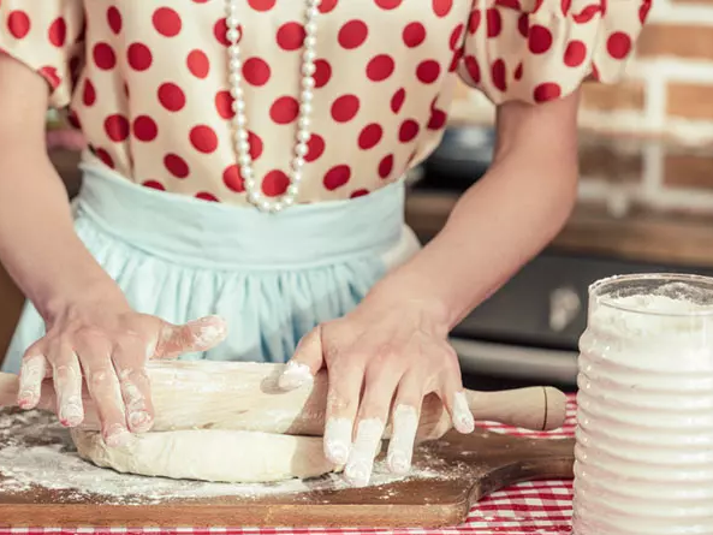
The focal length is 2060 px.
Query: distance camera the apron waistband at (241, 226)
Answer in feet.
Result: 5 ft
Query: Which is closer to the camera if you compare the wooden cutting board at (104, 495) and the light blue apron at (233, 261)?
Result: The wooden cutting board
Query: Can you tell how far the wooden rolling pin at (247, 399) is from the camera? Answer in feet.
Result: 5 ft
